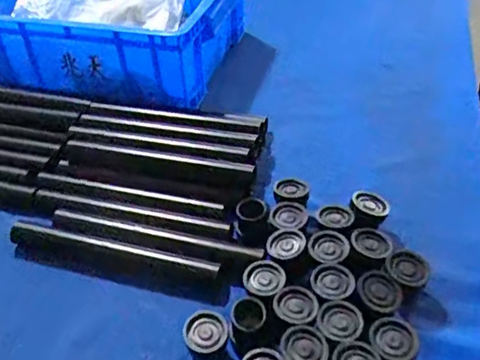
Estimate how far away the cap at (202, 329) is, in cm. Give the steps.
Edges: (182, 332), (228, 332)
Physical size: about 3.8 cm
Size in the image = 228 - 182 = 46 px
Focal length: about 550 px
Depth = focal length * physical size / size in the image = 550 * 3.8 / 46 = 45.4 cm
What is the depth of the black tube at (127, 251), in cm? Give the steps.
Edges: (11, 230), (219, 273)
Physical size: about 20.7 cm
Size in the image = sqrt((219 - 11)^2 + (273 - 230)^2) = 212 px
Depth = focal length * physical size / size in the image = 550 * 20.7 / 212 = 53.7 cm
